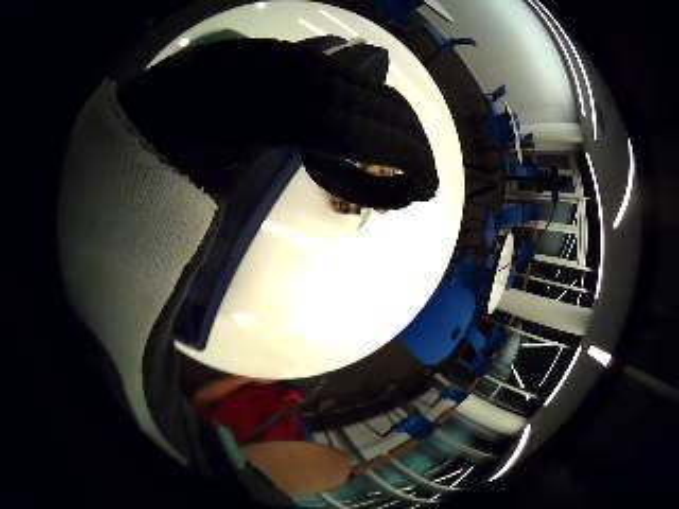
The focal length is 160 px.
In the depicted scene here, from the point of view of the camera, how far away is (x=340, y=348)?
0.383 metres

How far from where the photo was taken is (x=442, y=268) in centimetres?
57.0

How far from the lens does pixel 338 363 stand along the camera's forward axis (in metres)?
0.392

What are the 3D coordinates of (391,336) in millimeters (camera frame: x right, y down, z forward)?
(158, 308, 484)

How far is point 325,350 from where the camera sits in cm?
35.8

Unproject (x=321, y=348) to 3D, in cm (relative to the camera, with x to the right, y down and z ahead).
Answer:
(-5.7, 25.6, 34.9)

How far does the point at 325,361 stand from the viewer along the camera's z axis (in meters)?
0.365

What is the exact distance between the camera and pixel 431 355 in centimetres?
64.5

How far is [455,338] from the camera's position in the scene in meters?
0.628

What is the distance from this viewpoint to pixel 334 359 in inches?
14.93

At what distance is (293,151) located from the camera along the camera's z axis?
0.179 meters
